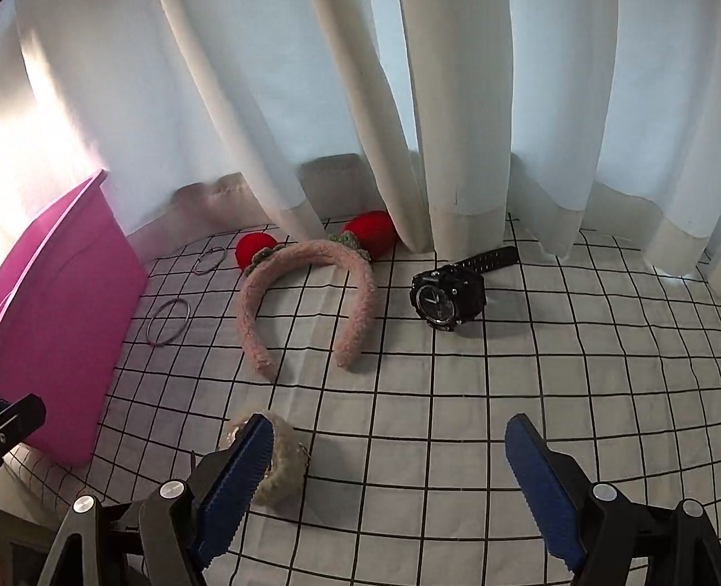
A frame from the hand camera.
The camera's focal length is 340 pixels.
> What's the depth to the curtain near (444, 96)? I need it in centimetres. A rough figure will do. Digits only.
23
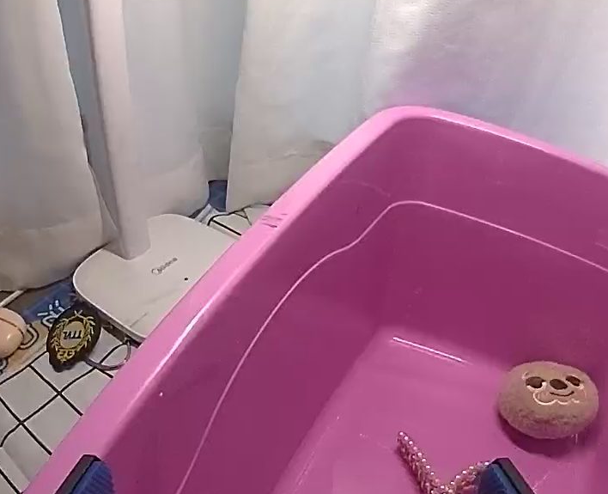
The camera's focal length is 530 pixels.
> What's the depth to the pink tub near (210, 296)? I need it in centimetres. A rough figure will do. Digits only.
20
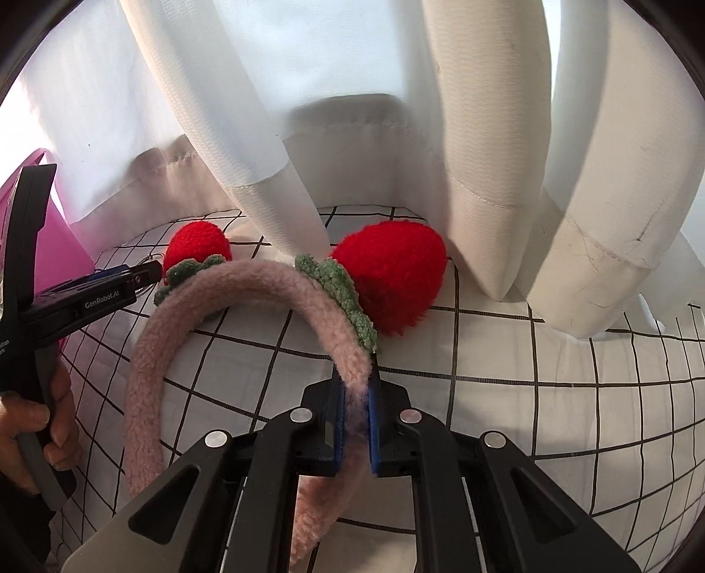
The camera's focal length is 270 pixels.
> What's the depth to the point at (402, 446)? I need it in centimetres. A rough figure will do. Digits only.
7
